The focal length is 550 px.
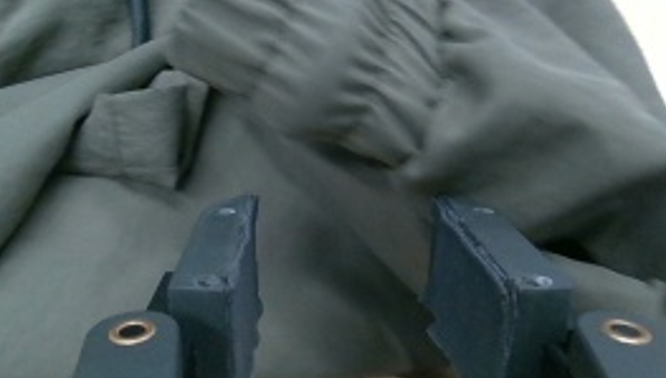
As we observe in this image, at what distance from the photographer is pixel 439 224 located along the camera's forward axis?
89 mm

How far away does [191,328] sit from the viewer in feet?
0.231

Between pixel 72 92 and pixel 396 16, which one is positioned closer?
pixel 396 16

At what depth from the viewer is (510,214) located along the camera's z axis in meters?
0.093

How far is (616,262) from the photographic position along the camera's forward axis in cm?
9.4

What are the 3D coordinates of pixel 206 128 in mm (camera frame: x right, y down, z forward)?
(-36, -17, 155)

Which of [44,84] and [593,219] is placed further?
[44,84]

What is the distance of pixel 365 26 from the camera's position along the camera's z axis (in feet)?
0.288

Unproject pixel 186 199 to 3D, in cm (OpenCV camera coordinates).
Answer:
(-3.8, 0.3, 14.0)

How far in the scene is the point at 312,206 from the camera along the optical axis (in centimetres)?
12.8

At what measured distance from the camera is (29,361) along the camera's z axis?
3.79 inches

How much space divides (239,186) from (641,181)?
0.293 ft

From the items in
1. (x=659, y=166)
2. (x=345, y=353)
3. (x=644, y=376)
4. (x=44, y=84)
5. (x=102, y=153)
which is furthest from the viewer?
(x=44, y=84)

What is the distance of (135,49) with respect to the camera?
0.151 m

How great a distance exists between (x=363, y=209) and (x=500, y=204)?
2.5 centimetres

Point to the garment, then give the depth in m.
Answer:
(16, 120), 0.135 m

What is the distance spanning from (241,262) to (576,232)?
0.184 feet
